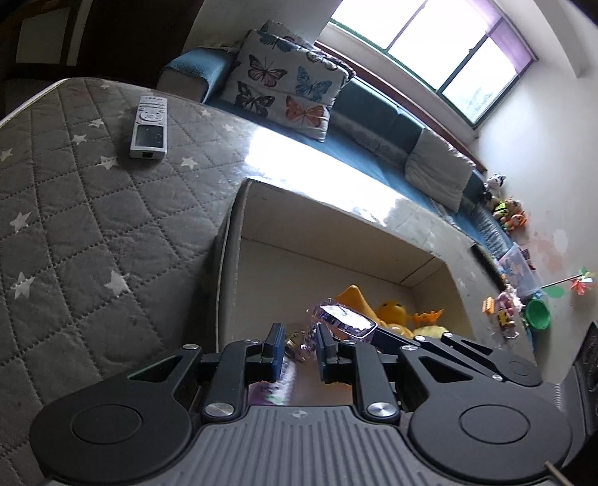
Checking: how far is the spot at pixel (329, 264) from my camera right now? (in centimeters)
30.5
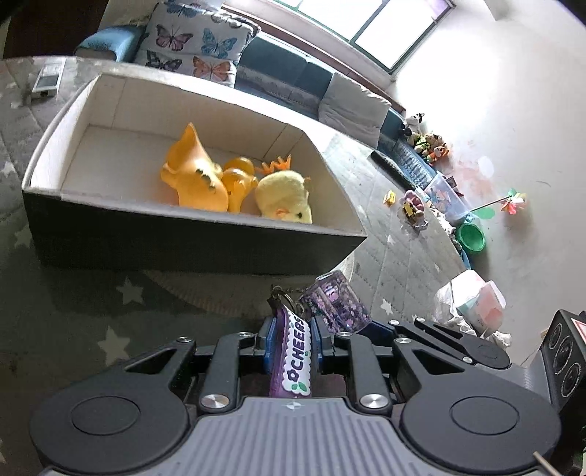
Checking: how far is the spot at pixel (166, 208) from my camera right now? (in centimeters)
14.1
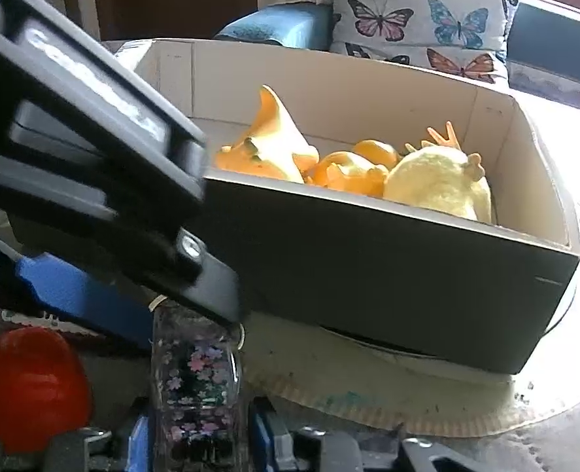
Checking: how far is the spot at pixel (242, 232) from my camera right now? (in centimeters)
19.3
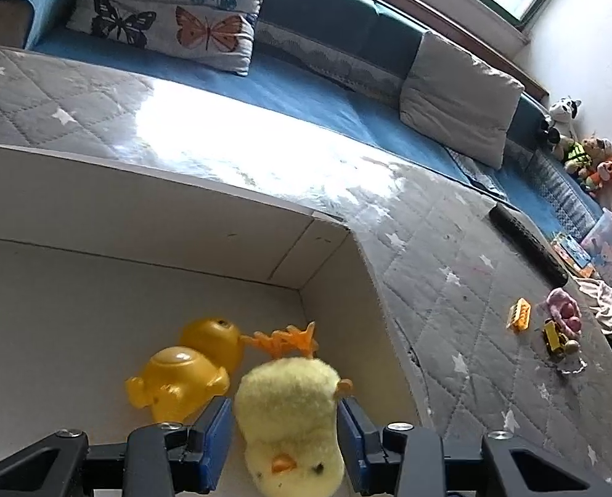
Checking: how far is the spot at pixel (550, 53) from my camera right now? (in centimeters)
240.4
